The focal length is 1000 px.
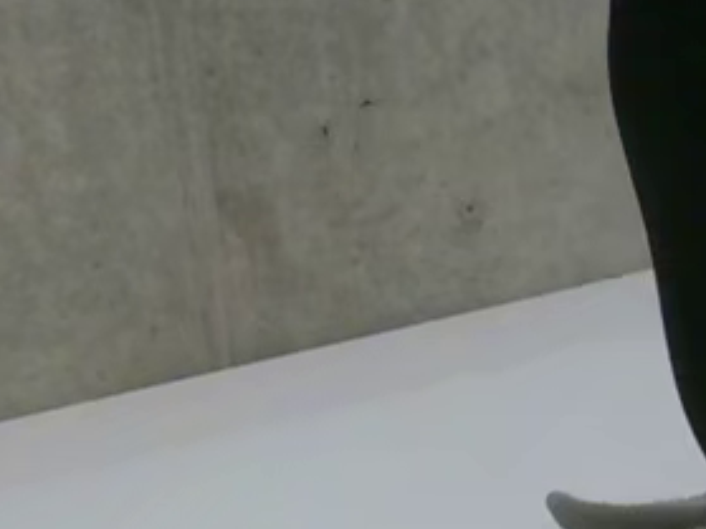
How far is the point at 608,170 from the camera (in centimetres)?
83.9

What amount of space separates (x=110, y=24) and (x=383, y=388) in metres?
0.294

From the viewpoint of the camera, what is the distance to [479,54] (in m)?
0.773

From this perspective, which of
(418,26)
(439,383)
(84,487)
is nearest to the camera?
(84,487)

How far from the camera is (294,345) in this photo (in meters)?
0.715

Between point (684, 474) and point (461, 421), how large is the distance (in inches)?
4.94

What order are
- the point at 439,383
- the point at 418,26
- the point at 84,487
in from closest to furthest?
the point at 84,487 < the point at 439,383 < the point at 418,26

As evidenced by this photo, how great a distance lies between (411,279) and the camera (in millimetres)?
759

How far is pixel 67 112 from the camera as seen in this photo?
63.0 centimetres

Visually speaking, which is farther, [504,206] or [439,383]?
[504,206]

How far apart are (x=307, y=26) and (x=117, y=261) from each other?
0.703 feet

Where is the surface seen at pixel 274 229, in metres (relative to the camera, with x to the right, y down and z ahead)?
(-0.057, -0.025, 0.703)

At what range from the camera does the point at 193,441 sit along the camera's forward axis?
1.754 feet

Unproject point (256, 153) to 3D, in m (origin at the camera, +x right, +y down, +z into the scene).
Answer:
(-0.068, -0.078, 0.694)

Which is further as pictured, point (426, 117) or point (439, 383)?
point (426, 117)

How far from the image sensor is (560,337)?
668mm

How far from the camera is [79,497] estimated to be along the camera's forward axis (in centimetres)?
46.7

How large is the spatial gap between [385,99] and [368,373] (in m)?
0.218

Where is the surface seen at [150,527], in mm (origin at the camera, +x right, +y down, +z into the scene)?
(-87, 113, 419)

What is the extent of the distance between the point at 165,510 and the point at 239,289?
0.894 feet

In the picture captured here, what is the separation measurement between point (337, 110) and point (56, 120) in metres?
0.202

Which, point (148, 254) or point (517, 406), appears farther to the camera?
point (148, 254)

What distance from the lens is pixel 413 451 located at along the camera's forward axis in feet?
1.575
